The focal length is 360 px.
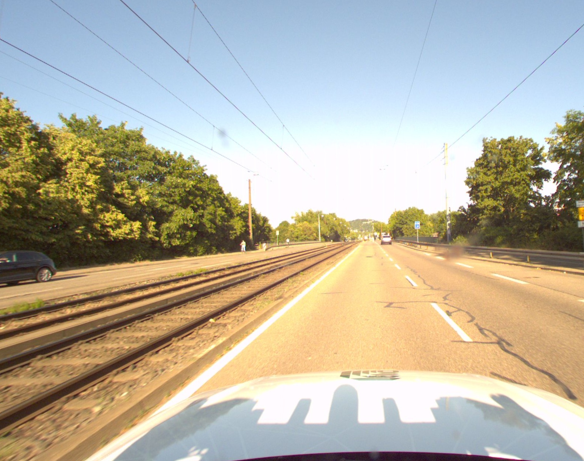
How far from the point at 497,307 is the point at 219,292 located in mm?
7822

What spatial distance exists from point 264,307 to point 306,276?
650 centimetres

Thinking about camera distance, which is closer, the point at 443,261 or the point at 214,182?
the point at 443,261

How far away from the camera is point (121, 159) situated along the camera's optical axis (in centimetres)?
3964

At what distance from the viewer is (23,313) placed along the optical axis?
9.14 metres

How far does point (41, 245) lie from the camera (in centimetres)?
2868

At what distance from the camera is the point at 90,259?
106 feet

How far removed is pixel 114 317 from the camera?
8.05m

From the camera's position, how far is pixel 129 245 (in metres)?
35.5

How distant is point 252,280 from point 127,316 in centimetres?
598

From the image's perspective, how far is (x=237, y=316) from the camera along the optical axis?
7.44m

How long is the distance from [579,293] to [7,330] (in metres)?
11.7

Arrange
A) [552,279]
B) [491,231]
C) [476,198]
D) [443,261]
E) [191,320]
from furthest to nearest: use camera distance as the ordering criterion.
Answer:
1. [476,198]
2. [491,231]
3. [443,261]
4. [552,279]
5. [191,320]

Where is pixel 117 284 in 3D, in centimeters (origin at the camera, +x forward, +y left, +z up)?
(1592, 662, -212)

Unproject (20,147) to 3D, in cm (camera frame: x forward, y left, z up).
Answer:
(2824, 1747, 543)

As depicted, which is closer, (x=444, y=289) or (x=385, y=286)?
(x=444, y=289)

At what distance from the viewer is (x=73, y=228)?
30234 mm

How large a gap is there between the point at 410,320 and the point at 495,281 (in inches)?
254

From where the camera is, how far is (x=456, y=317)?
6106 mm

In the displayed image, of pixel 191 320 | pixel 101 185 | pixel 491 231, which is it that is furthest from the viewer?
pixel 101 185

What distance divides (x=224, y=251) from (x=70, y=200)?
920 inches

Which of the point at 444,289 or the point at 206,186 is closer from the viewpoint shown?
the point at 444,289

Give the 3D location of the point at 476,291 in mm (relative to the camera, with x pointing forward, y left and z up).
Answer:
(8839, -4997, -1627)
